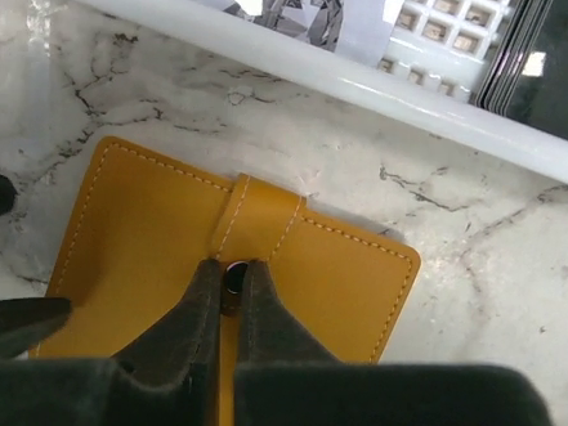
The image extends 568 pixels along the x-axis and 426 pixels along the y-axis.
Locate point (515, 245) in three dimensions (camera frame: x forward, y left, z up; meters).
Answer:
(0.164, -0.073, -0.010)

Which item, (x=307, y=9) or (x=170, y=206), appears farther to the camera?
(x=170, y=206)

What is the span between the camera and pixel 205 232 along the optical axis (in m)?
0.152

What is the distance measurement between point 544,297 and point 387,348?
2.10 inches

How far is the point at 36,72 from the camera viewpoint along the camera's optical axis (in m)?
0.150

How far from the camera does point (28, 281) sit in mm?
166

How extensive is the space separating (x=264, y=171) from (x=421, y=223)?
2.05 inches

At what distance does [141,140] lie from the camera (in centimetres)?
15.5

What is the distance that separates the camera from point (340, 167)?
0.516 ft

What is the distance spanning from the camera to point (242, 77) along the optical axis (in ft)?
0.495

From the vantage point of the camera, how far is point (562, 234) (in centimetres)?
16.3

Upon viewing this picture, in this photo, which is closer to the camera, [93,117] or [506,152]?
[506,152]

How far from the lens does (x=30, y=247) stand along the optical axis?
0.534ft

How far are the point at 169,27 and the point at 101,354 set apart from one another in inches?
4.07

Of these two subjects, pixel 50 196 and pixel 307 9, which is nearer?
pixel 307 9

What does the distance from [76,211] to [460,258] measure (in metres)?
0.121

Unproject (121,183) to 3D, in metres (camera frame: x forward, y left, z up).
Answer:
(0.150, 0.049, 0.009)
